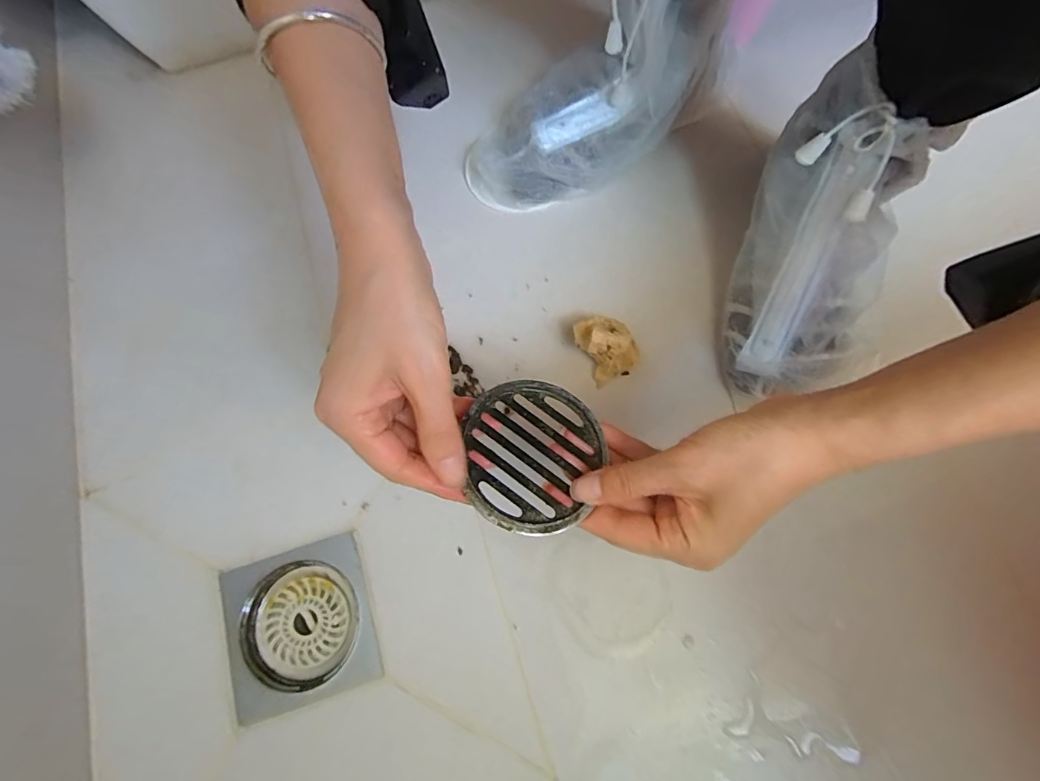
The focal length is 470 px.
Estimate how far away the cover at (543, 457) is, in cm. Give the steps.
Edges: (532, 379), (532, 536)
Physical size ≈ 8.1 cm
Size in the image = 536 − 379 = 157 px
Distance from the camera = focal length × physical size / size in the image = 470 × 8.1 / 157 = 24.2 cm
